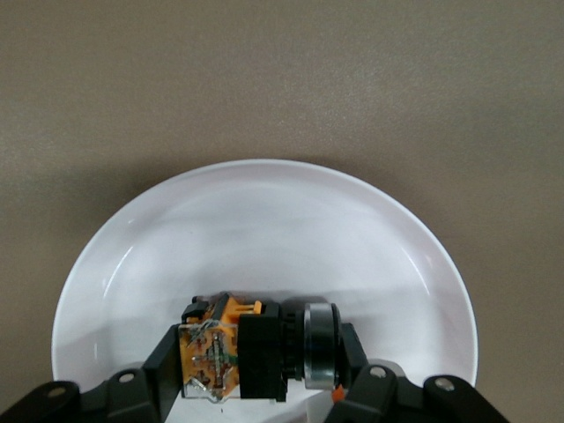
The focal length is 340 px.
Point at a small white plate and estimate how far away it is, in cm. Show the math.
Location: (280, 229)
Edges: (69, 277), (455, 269)
Size in pixels = √((455 − 69)² + (277 − 269)²) = 386 px
True size ≈ 16.3 cm
Distance = focal length × true size ÷ size in pixels = 340 × 16.3 ÷ 386 = 14.4 cm
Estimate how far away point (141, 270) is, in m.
0.152
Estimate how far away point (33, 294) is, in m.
0.161
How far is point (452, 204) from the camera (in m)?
0.158
